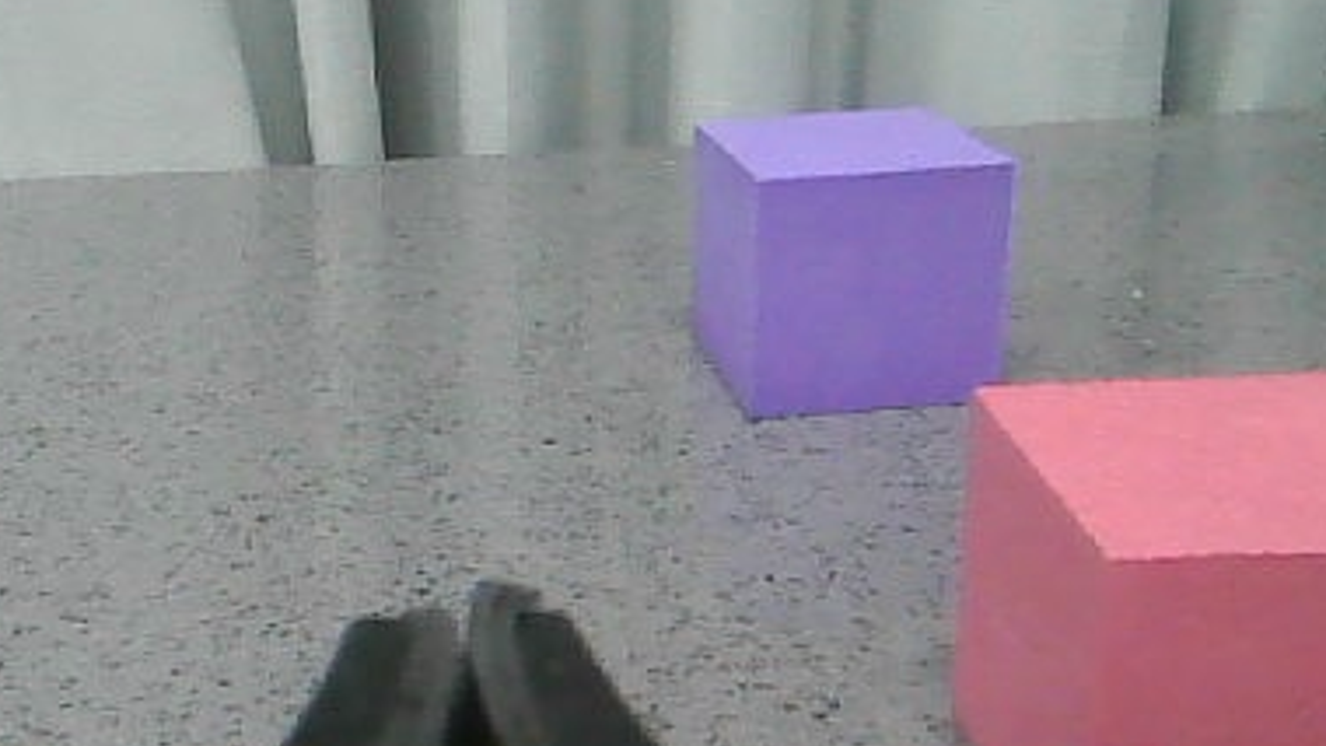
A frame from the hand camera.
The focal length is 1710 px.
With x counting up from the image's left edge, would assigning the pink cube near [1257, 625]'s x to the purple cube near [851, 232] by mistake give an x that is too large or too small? too large
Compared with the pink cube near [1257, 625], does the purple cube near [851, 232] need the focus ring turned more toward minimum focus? no
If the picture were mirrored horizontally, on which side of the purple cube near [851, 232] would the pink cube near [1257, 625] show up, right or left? left
